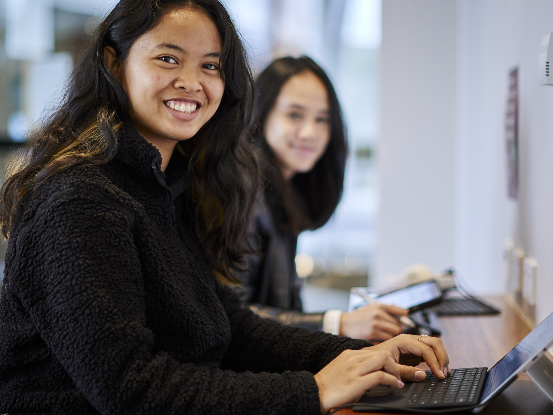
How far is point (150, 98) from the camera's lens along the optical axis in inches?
44.7

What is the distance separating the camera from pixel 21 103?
3209mm

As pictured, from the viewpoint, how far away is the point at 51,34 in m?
3.33

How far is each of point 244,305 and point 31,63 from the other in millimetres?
2465

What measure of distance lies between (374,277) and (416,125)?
0.82 metres

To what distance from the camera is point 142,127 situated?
1.20 m

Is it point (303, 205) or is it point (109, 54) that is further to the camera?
point (303, 205)

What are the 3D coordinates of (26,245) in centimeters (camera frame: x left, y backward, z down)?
(40, -91, 6)

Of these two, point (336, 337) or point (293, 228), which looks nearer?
point (336, 337)

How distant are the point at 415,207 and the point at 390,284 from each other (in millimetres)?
951

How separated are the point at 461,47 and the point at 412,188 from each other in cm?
71

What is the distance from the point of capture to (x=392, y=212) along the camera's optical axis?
2.95 metres

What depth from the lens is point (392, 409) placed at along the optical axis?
3.05 feet

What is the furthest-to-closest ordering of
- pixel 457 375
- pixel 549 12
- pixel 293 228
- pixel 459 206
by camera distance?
pixel 459 206, pixel 293 228, pixel 549 12, pixel 457 375

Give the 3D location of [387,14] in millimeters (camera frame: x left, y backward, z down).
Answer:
(-544, -2866, -952)

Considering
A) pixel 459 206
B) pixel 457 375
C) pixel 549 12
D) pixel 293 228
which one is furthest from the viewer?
pixel 459 206

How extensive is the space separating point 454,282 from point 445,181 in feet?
3.53

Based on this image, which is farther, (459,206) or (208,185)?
(459,206)

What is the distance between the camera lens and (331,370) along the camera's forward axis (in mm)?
976

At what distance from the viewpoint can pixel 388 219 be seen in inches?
116

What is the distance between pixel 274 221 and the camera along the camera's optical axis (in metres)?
2.01

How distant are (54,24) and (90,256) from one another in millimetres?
2896

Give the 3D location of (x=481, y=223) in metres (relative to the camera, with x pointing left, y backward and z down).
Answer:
(-0.81, -2.33, 0.06)
